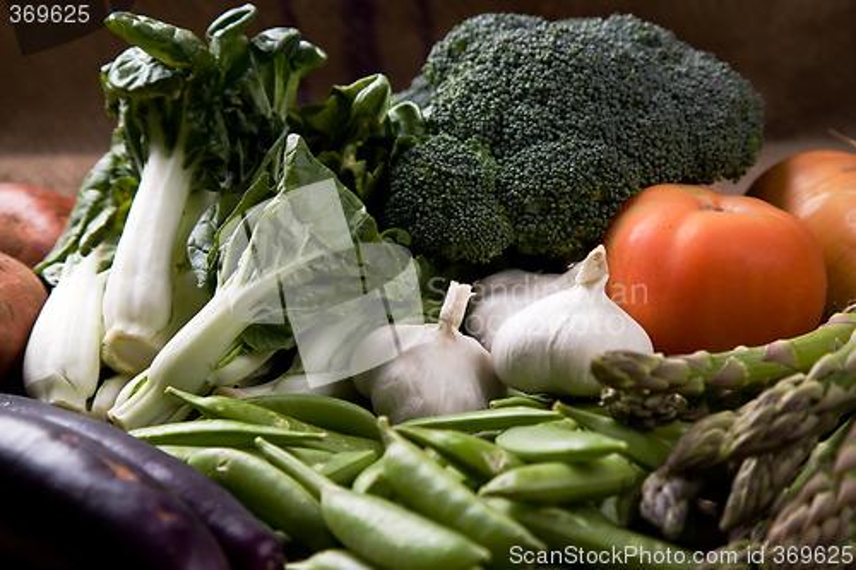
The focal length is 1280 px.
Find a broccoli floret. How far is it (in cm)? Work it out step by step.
Pixel: (562, 130)
Edges: (391, 175), (750, 86)
Apparent size = √((750 - 391)² + (175 - 86)²) = 370 px
True size ≈ 14.3 cm
Depth = focal length · true size / apparent size = 1280 · 14.3 / 370 = 49.5 cm
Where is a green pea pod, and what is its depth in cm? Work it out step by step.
Pixel: (271, 420)
Edges: (166, 391), (382, 449)
Apparent size = √((382 - 166)² + (449 - 391)²) = 224 px
True size ≈ 6.9 cm
Depth = focal length · true size / apparent size = 1280 · 6.9 / 224 = 39.4 cm
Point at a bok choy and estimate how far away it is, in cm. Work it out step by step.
Pixel: (185, 153)
Edges: (113, 368), (237, 9)
Apparent size = √((237 - 113)² + (368 - 9)²) = 380 px
True size ≈ 13.7 cm
Depth = focal length · true size / apparent size = 1280 · 13.7 / 380 = 46.1 cm
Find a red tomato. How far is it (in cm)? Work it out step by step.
Pixel: (713, 269)
Edges: (606, 247), (824, 293)
Apparent size = √((824 - 606)² + (293 - 247)²) = 223 px
True size ≈ 7.8 cm
Depth = focal length · true size / apparent size = 1280 · 7.8 / 223 = 44.8 cm
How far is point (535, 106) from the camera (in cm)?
49.3
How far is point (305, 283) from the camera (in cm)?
43.0
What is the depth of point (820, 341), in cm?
38.6
